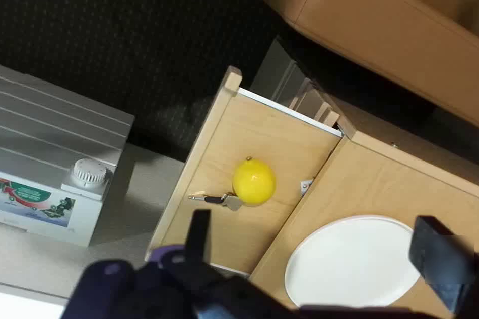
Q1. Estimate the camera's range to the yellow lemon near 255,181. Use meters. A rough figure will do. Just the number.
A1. 0.58

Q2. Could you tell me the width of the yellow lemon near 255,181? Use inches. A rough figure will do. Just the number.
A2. 3

